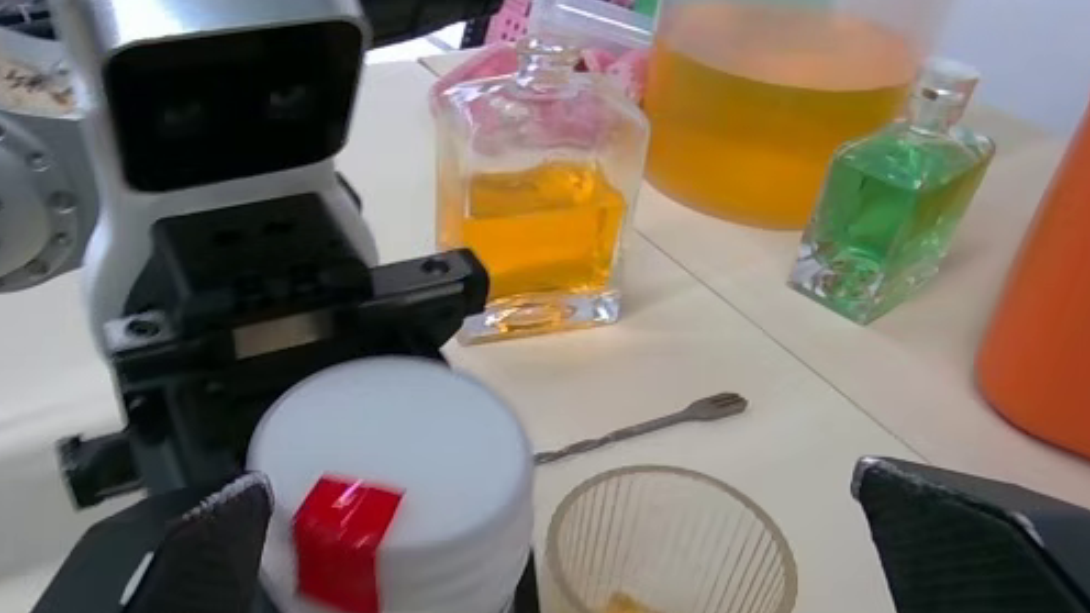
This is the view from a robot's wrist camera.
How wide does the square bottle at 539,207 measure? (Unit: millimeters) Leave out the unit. 98
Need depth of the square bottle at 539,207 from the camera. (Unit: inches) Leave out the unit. 16.3
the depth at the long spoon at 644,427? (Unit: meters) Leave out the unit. 0.405
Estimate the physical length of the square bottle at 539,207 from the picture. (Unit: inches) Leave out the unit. 5.5
